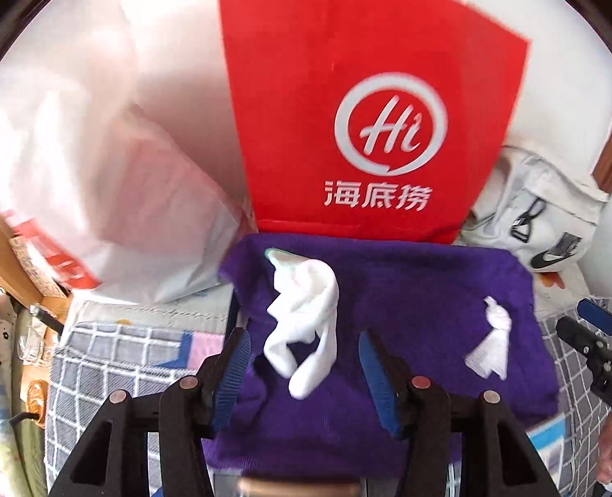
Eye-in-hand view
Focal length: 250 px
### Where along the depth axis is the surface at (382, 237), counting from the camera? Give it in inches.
9.9 inches

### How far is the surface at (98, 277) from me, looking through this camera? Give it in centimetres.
14.5 centimetres

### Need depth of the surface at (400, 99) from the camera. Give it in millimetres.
141 millimetres

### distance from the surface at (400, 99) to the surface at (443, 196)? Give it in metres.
0.106 metres

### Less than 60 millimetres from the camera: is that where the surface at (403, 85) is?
No

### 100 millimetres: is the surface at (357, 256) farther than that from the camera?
Yes

